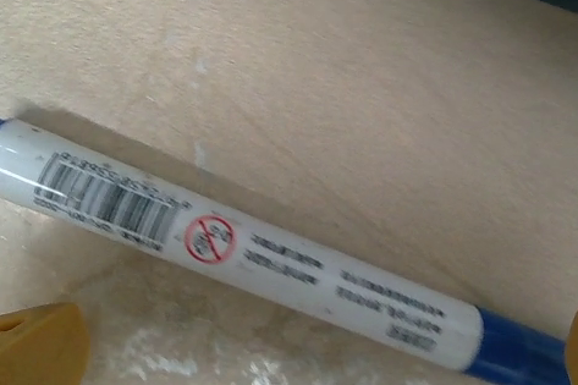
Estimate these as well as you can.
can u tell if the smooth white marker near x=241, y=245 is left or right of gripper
left

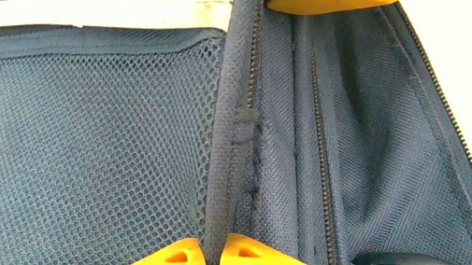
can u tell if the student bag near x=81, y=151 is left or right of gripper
left

